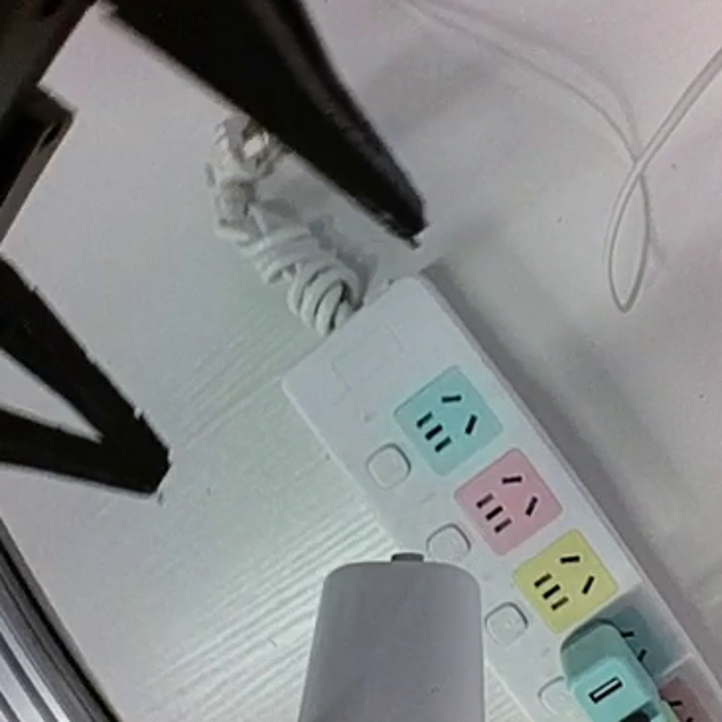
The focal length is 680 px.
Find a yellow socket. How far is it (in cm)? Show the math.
Pixel: (567, 582)
Edge pixels: (533, 606), (601, 558)
Span in pixels = sqrt((601 - 533)^2 + (606 - 558)^2) = 83 px
Real span ≈ 3.5 cm
Distance = focal length * real span / span in pixels = 680 * 3.5 / 83 = 28.7 cm
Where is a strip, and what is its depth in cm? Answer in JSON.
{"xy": [361, 383], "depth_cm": 28.5}
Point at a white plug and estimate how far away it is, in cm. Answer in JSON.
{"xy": [389, 669], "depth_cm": 9.0}
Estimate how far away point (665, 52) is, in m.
0.28
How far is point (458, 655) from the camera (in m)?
0.09
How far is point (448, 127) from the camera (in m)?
0.30
